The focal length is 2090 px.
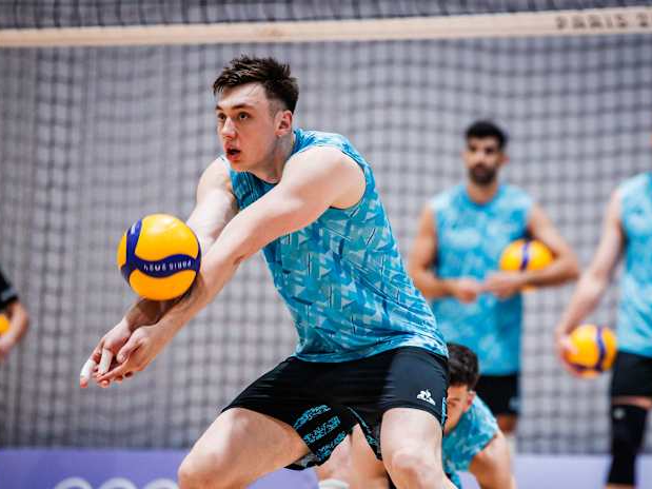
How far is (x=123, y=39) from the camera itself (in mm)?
10631

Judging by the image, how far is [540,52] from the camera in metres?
19.0

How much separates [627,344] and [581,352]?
31cm

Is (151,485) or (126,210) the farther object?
(126,210)

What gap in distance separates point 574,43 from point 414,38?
886 centimetres

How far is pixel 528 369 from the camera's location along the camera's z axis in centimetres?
1858

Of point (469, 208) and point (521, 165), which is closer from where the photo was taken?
point (469, 208)

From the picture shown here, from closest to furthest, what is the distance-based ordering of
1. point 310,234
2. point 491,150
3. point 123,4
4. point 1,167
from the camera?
point 310,234 → point 123,4 → point 491,150 → point 1,167

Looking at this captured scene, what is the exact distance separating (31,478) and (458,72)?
6.98 m

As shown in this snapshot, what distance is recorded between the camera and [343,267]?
25.0ft

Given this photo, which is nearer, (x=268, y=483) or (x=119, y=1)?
(x=119, y=1)

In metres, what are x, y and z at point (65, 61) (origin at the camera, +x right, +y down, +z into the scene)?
(-2.31, -1.62, 18.57)

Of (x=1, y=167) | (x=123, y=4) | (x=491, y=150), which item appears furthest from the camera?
(x=1, y=167)

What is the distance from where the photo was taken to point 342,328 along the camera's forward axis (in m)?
7.65

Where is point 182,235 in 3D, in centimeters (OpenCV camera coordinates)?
(-44, -3, 644)

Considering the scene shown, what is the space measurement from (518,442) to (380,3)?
8028mm

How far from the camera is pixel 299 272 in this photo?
761 centimetres

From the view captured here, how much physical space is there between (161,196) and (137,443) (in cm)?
218

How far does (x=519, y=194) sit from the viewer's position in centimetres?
1362

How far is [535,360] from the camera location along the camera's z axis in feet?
61.0

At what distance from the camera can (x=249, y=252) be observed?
257 inches

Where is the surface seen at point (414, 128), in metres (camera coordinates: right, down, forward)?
(0.81, -1.06, 19.06)

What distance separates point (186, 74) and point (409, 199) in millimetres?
2291
